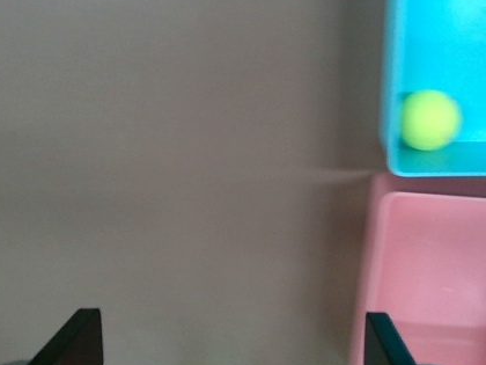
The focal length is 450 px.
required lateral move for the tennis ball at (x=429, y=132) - right
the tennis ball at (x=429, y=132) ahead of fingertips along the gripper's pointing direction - 0.304 m
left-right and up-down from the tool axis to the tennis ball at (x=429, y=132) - 0.182 m to the right, then 0.051 m up
